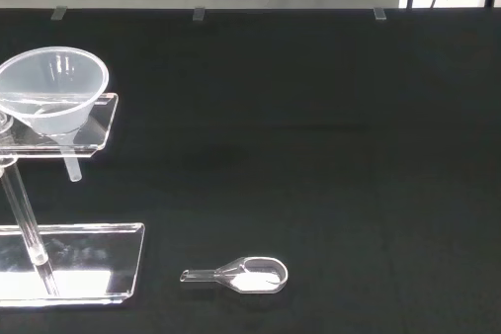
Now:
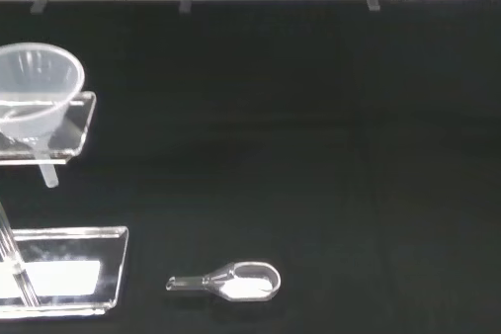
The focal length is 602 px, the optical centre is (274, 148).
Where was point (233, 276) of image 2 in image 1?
[244, 269]
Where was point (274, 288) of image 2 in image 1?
[281, 281]
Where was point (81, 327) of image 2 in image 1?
[100, 315]
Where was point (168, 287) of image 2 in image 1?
[182, 278]
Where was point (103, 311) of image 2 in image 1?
[120, 301]
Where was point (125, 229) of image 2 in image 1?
[142, 225]
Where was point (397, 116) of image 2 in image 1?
[402, 121]
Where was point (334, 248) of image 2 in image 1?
[339, 245]
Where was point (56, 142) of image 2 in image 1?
[82, 138]
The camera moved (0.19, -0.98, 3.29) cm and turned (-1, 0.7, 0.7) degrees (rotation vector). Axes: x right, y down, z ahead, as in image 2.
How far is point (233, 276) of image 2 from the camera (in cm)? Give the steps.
Same point in image 1: (244, 269)
Lens distortion: small
With the camera's turn undone = (244, 269) rotated by (1, -0.7, -0.7) degrees = (238, 259)
Parallax in y = 259 − 276 = -17 px
Pixels from centre = 259 − 148 = 111 px
Depth = (focal length × move down − pixels from centre × move ahead) ÷ parallax = (602 × (-0.98) − 111 × 3.29) ÷ (-17) = (-589.96 − 365.19) ÷ (-17) = -955.15 ÷ (-17) = 56.2 cm
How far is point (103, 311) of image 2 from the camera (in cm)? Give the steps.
Same point in image 1: (120, 301)
Lens distortion: small
With the camera's turn undone = (120, 301) rotated by (1, -0.7, -0.7) degrees = (115, 292)
Parallax in y = 292 − 311 = -19 px
Pixels from centre = 292 − 148 = 144 px
Depth = (focal length × move down − pixels from centre × move ahead) ÷ parallax = (602 × (-0.98) − 144 × 3.29) ÷ (-19) = (-589.96 − 473.76) ÷ (-19) = -1063.72 ÷ (-19) = 56.0 cm
